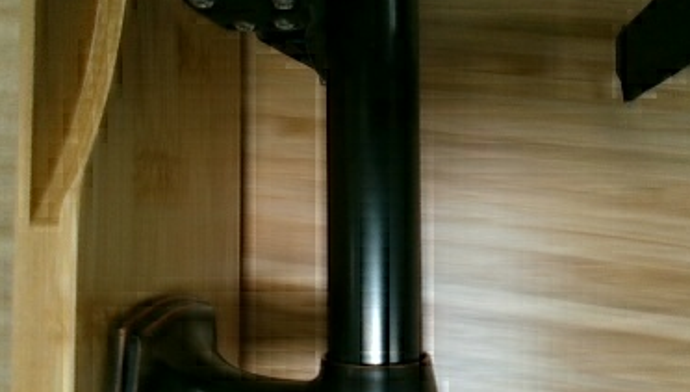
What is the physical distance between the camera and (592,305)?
18.9 centimetres

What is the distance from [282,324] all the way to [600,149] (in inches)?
4.85

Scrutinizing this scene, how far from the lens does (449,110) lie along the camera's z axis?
197 millimetres

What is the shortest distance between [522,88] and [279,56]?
0.085 metres

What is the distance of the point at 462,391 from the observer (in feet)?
0.629

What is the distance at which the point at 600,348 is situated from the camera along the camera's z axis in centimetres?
18.8

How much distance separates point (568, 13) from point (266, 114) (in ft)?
0.360

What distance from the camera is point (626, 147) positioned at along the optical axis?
191mm

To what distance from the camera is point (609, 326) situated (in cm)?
18.8

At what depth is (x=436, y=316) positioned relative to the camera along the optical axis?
7.63 inches

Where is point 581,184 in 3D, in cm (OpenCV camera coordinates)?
(8.0, -0.4, 19.2)

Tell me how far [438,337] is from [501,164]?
6.3cm

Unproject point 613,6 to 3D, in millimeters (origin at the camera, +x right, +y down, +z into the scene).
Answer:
(91, -64, 193)

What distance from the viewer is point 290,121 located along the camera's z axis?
20.2 centimetres

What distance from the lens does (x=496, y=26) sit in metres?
0.197

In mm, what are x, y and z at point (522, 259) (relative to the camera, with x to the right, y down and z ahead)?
(60, 21, 192)

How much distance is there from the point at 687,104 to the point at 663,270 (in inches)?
2.20
